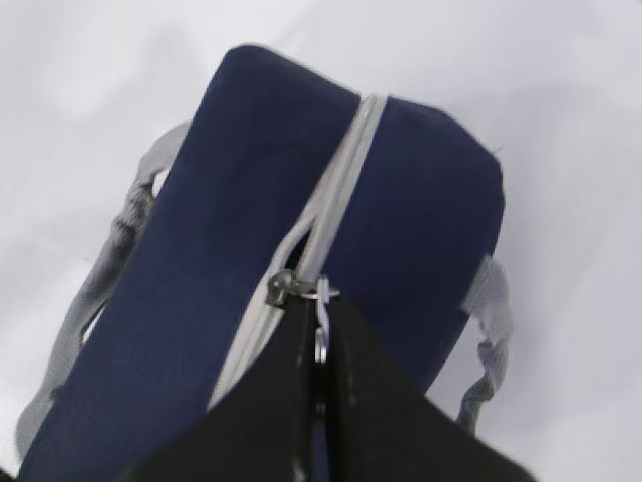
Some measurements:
Does the camera see the point at (395,21) at a greater distance than the point at (269,431)?
Yes
Say the depth of the point at (135,89). Use cm.
39.4 centimeters
Let me know the depth of the point at (394,24). Use cm.
41.0 centimeters
Quick one: depth of the point at (44,102) in cm?
38.6 centimeters
Between the point at (368,451) and the point at (468,80), which is at greater depth?
The point at (468,80)
